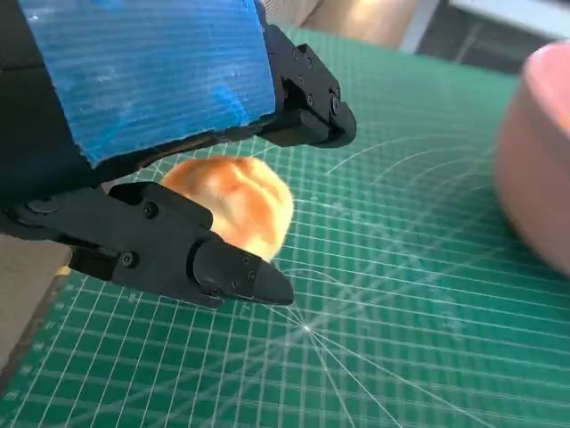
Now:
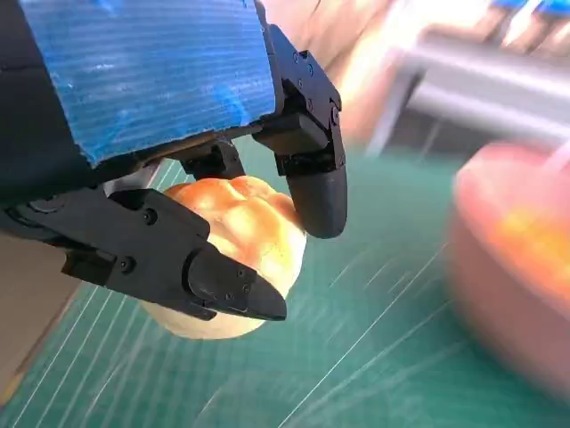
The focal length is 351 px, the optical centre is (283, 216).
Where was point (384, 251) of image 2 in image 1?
[418, 154]
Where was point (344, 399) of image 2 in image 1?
[374, 299]
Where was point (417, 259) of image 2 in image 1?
[454, 163]
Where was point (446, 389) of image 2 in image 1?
[480, 292]
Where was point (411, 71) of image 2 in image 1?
out of view
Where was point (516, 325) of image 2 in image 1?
out of view
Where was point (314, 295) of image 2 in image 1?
[343, 197]
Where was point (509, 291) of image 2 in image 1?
out of view
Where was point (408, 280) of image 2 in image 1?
[444, 184]
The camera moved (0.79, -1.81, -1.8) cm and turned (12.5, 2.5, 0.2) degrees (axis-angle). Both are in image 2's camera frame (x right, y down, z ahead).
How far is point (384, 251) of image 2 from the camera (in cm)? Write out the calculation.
In image 1: (418, 154)
Lens distortion: small
With the camera's turn undone = (418, 154) rotated by (-12.5, -2.5, -0.2) degrees = (399, 231)
Parallax in y = 231 - 251 = -20 px
Pixels from centre = 231 - 216 = 15 px
Depth = (focal length × move down - pixels from centre × move ahead) / parallax = (351 × (-1.81) - 15 × (-1.8)) / (-20) = (-635.31 - (-27)) / (-20) = -608.31 / (-20) = 30.4 cm
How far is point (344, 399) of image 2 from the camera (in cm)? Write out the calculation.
In image 1: (374, 299)
Lens distortion: small
With the camera's turn undone = (374, 299) rotated by (-12.5, -2.5, -0.2) degrees = (365, 384)
Parallax in x = 365 - 344 = 21 px
Pixels from centre = 365 - 283 = 82 px
Depth = (focal length × move right - pixels from centre × move ahead) / parallax = (351 × 0.79 - 82 × (-1.8)) / 21 = (277.29 - (-147.6)) / 21 = 424.89 / 21 = 20.2 cm
